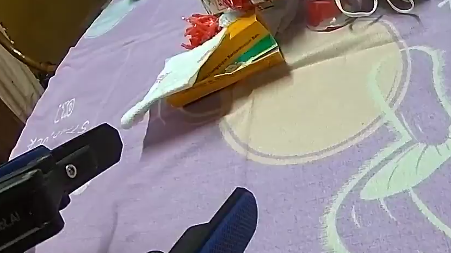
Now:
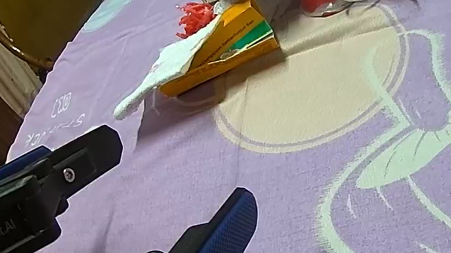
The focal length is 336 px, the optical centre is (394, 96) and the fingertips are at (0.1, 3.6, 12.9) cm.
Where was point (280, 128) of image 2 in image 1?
[287, 141]
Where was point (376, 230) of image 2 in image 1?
[380, 239]
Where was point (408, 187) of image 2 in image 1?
[410, 199]
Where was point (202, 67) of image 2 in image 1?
[208, 79]
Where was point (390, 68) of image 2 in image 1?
[393, 83]
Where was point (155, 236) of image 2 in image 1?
[163, 244]
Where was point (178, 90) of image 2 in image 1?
[184, 101]
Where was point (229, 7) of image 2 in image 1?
[235, 21]
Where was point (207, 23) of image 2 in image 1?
[213, 35]
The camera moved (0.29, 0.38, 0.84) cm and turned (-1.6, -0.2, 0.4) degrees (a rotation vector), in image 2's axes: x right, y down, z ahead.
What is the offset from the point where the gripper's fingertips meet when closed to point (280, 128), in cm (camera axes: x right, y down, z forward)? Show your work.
Match in image 1: (287, 141)
Lens distortion: small
With the camera's turn undone = (287, 141) rotated by (1.6, 0.2, -0.4) degrees = (289, 132)
Disparity in x = 289 - 280 = 9 px, too small to triangulate
Estimated depth ≈ 20.7 cm
Right of the camera ≈ -7.3 cm
Down from the camera ≈ 2.1 cm
Offset = (right, down, depth) - fingertips = (-7.3, 2.1, 20.7) - (0.1, 3.6, 12.9) = (-7.4, -1.5, 7.8) cm
Would the fingertips close on that exact spot? no
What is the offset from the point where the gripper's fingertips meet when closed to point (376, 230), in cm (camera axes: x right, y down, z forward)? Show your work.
Match in image 1: (380, 239)
Lens distortion: too large to triangulate
Estimated depth ≈ 15.3 cm
Right of the camera ≈ -0.8 cm
Down from the camera ≈ 6.5 cm
Offset = (right, down, depth) - fingertips = (-0.8, 6.5, 15.3) - (0.1, 3.6, 12.9) = (-0.9, 2.9, 2.4) cm
Would the fingertips close on that exact spot? no
